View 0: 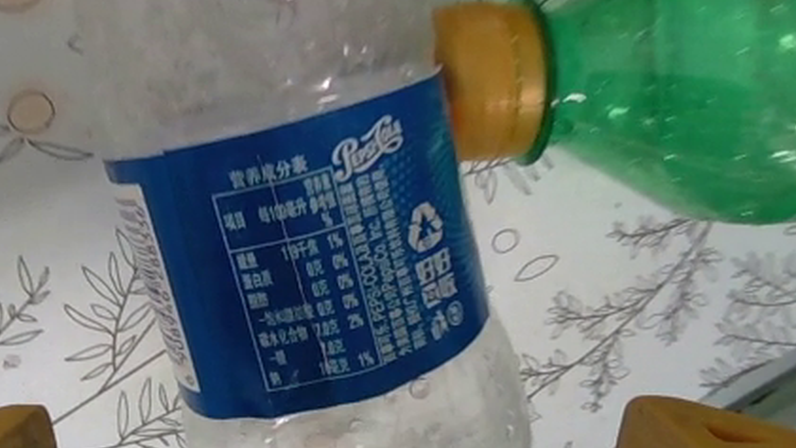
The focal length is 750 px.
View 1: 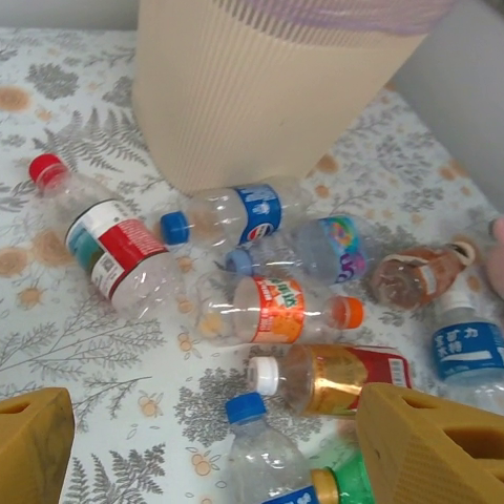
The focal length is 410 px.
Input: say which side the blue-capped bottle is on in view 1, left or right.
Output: right
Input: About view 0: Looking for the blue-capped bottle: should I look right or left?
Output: left
